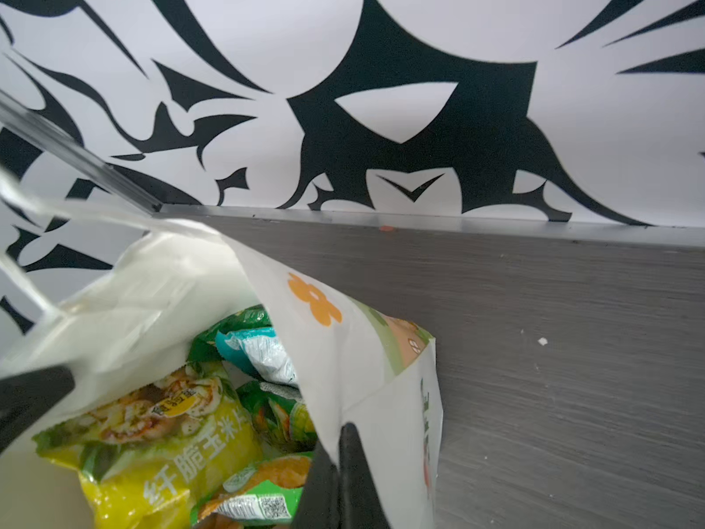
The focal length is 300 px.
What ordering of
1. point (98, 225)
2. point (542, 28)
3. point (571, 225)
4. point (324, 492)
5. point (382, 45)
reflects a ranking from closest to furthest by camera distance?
1. point (324, 492)
2. point (542, 28)
3. point (382, 45)
4. point (571, 225)
5. point (98, 225)

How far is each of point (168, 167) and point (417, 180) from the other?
0.430 meters

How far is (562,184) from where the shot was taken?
315 millimetres

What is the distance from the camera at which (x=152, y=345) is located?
159mm

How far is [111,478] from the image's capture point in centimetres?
15.6

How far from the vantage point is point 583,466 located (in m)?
0.261

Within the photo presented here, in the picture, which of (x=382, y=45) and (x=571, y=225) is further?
(x=571, y=225)

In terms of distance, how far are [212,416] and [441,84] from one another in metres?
0.300

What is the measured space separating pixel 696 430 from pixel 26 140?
3.001 ft

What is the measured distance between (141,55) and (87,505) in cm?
38.0

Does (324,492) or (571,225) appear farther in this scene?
(571,225)

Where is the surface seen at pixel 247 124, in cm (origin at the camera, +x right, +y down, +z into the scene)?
(-13.1, -16.3, 36.8)

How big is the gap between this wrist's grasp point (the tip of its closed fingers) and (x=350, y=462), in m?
0.023

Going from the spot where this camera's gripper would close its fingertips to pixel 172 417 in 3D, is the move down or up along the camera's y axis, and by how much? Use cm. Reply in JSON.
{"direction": "down", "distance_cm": 3.8}

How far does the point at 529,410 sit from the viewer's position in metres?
0.288

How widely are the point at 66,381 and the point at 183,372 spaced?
7.8cm

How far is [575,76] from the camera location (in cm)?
22.6

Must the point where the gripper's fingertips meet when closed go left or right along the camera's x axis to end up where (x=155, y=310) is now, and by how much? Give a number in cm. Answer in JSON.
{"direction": "left", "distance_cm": 9.4}

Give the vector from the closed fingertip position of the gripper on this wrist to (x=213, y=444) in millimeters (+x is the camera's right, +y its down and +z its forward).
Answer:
(-86, 56, 93)

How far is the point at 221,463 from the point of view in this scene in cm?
18.5

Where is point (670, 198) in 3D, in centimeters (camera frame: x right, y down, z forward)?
(30.6, -6.0, 29.3)

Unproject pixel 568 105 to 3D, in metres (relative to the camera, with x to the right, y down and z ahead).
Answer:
(0.175, -0.121, 0.246)

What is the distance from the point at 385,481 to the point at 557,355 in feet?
0.899

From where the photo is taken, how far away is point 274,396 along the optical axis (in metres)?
0.225

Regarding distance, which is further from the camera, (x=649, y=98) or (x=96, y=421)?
(x=649, y=98)

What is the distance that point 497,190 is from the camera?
0.348m

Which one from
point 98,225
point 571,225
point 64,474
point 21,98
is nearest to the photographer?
point 64,474
